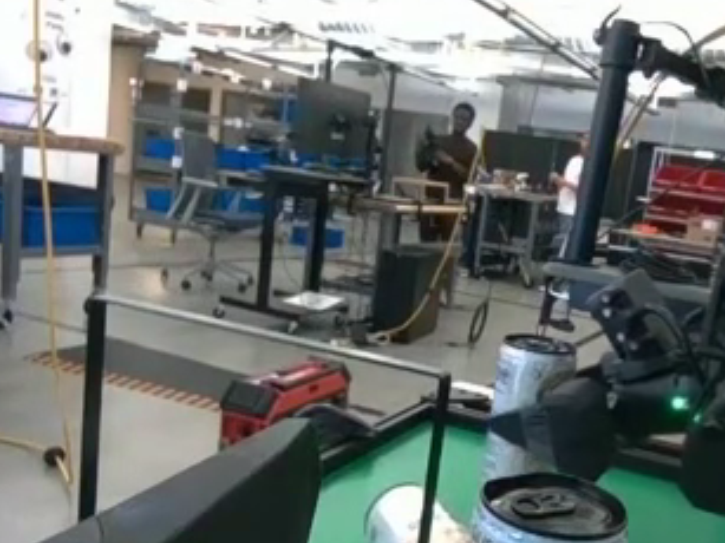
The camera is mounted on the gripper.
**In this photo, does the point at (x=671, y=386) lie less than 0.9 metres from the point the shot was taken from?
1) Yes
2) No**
1

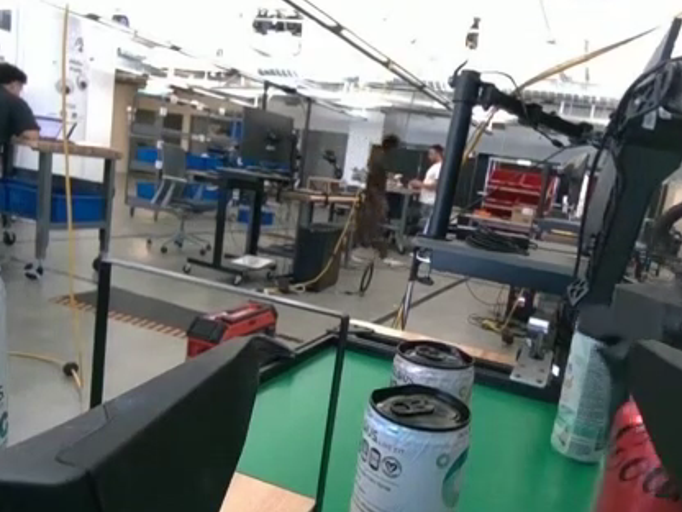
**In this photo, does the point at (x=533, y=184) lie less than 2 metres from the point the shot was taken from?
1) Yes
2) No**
2

